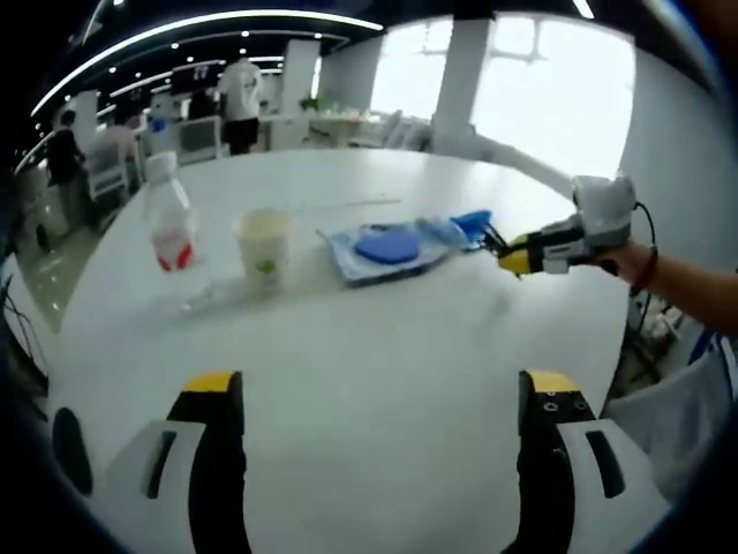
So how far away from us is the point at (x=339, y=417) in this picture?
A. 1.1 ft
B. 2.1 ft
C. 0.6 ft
C
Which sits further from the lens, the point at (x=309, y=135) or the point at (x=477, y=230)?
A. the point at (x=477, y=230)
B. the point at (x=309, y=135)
B
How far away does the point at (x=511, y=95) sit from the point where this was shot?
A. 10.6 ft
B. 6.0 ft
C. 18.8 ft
B
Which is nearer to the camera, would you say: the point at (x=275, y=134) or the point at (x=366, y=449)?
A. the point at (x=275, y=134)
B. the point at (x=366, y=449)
B
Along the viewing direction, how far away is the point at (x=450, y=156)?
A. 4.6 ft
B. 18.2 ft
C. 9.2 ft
A
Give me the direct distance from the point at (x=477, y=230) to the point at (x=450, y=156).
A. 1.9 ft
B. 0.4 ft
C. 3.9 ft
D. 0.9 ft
C
